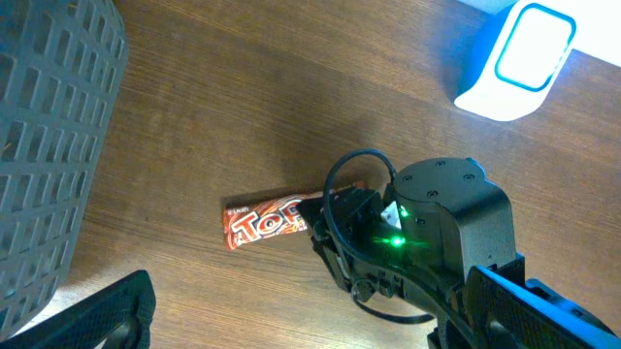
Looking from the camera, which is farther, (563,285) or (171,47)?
(563,285)

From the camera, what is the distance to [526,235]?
0.452 m

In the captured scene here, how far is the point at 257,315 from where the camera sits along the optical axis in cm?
39.2

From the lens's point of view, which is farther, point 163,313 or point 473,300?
point 163,313

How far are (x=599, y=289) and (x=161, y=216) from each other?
63.4 cm

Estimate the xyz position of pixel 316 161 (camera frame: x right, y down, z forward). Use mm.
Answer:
(6, -18, 404)

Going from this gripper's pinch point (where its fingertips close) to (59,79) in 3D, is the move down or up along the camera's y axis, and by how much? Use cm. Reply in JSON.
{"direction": "up", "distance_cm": 11.0}

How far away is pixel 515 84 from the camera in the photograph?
372 mm

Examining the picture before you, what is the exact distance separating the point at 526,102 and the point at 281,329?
414 millimetres

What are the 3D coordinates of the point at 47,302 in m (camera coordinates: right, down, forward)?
(-0.276, 0.133, 0.325)

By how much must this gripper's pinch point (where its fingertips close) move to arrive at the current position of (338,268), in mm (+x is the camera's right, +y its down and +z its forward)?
(26, 56, 210)

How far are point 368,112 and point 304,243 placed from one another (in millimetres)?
189

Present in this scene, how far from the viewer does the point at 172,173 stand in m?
0.377

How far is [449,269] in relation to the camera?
0.197m

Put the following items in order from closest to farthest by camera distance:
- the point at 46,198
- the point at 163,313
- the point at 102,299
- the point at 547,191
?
1. the point at 102,299
2. the point at 46,198
3. the point at 163,313
4. the point at 547,191

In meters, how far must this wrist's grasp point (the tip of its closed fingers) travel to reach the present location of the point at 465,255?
0.124

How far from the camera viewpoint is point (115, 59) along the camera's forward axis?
33.7cm

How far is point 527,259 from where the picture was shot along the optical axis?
45.2 centimetres

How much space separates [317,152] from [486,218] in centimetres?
25.1

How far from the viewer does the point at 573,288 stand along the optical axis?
0.465 m

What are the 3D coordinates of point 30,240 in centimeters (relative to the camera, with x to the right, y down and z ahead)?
(-23.9, 5.5, 26.5)

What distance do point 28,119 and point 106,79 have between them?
0.124 meters

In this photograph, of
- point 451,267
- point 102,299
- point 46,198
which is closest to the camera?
point 102,299

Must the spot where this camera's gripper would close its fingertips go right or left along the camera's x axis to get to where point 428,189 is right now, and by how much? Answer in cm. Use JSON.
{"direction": "right", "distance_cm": 7.6}

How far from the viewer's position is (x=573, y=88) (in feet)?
1.519

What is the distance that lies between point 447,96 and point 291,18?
0.766 ft
